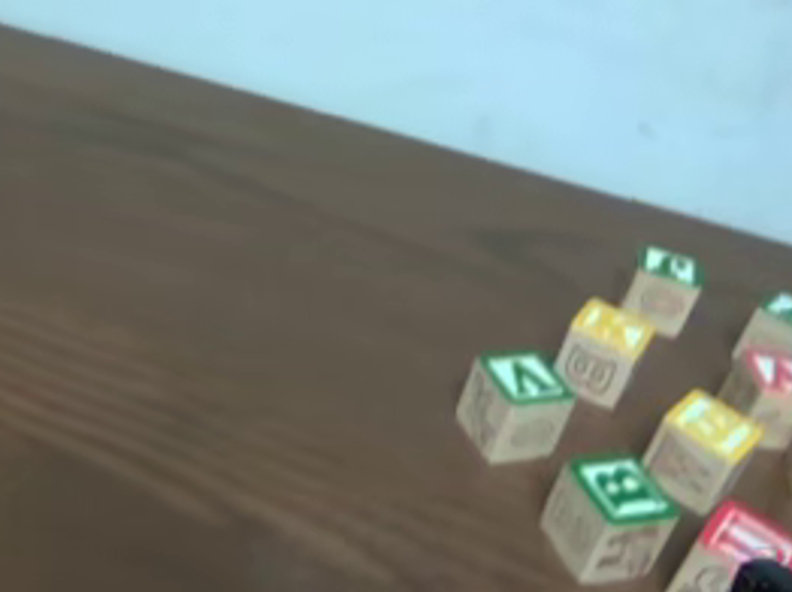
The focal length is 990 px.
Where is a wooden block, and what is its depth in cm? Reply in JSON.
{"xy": [612, 514], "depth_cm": 32.4}
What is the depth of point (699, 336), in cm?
48.1
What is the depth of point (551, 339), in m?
0.461
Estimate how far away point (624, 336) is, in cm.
41.4
